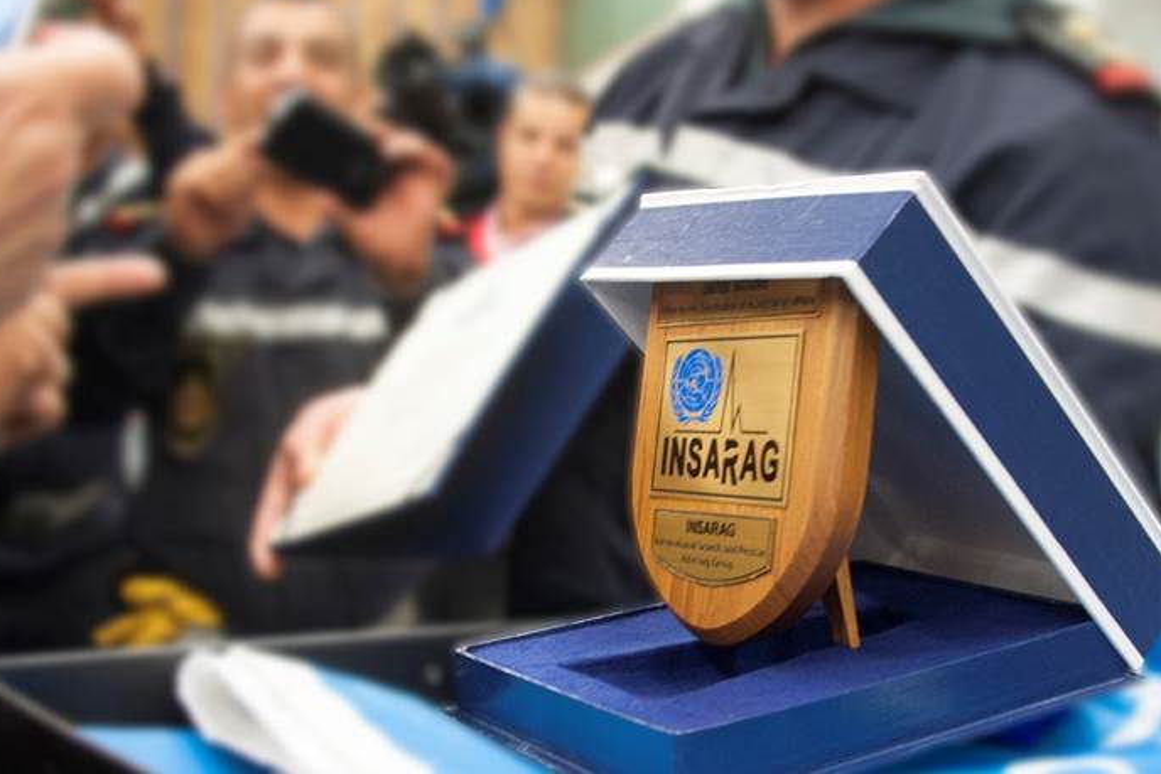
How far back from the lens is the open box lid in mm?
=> 697 millimetres
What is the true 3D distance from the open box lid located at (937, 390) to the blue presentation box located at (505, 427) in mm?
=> 370 millimetres
